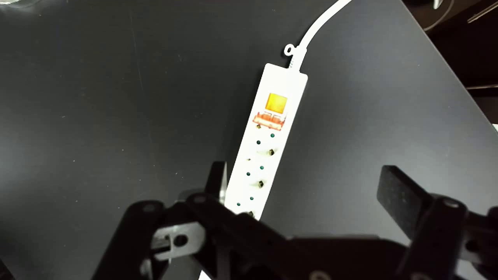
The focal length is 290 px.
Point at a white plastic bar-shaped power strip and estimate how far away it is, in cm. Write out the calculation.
Position in the image: (282, 84)
Edges: (243, 135), (284, 147)
Size in pixels = √((284 - 243)² + (147 - 135)²) = 43 px
True size ≈ 5.1 cm
Depth = focal length × true size / size in pixels = 290 × 5.1 / 43 = 34.4 cm
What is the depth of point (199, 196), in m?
0.116
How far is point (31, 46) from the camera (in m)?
0.411
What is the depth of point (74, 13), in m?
0.391
